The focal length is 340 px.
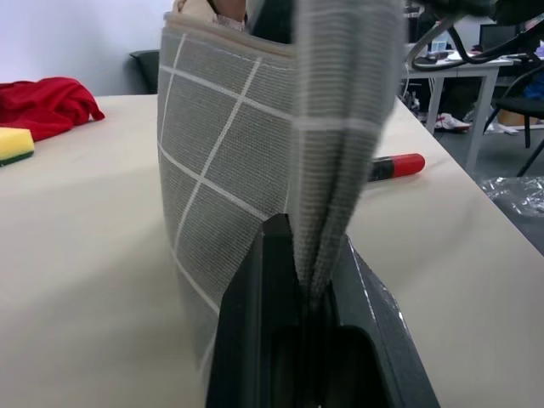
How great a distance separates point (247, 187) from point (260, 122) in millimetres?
22

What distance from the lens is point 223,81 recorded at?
124 mm

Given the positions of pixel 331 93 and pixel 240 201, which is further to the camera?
pixel 240 201

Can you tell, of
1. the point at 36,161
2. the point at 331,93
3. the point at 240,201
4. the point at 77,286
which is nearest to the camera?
the point at 331,93

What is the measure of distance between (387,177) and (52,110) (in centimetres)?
47.0

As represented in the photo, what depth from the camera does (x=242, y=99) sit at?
118mm

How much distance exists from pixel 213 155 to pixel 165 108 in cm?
4.5

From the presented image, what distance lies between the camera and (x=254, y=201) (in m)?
0.110

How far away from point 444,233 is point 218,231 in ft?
0.502

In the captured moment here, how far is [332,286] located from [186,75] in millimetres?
114

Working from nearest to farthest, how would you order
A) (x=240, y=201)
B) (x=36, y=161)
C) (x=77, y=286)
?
(x=240, y=201) → (x=77, y=286) → (x=36, y=161)

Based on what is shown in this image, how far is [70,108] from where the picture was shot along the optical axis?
49.7 cm

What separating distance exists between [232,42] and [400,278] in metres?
0.133

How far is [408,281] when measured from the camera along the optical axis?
6.50 inches

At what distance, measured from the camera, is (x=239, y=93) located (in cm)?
11.9

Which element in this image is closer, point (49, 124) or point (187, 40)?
point (187, 40)

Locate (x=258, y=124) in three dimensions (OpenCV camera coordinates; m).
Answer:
(-0.004, -0.027, 0.113)

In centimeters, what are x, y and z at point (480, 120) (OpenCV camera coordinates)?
(81.5, -33.3, 129.5)

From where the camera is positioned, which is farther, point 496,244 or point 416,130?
point 416,130

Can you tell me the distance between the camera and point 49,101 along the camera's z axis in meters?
0.479

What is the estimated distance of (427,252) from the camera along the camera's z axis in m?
0.188

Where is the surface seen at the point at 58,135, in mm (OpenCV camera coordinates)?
(-312, -102, 483)

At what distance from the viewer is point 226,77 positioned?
123 mm
